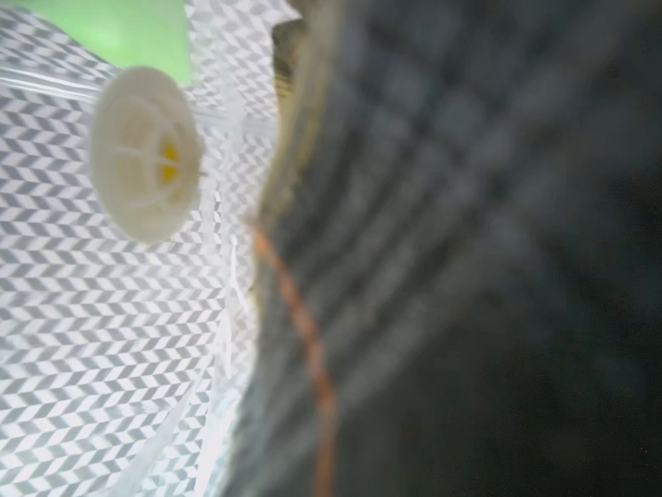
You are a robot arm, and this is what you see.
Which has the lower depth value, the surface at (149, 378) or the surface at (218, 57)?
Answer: surface at (218, 57)
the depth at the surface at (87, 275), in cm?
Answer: 57.5
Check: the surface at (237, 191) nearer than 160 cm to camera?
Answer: yes
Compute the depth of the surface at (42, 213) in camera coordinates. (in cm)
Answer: 56.0
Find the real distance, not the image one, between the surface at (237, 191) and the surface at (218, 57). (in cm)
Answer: 27.9
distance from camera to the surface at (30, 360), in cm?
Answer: 51.2
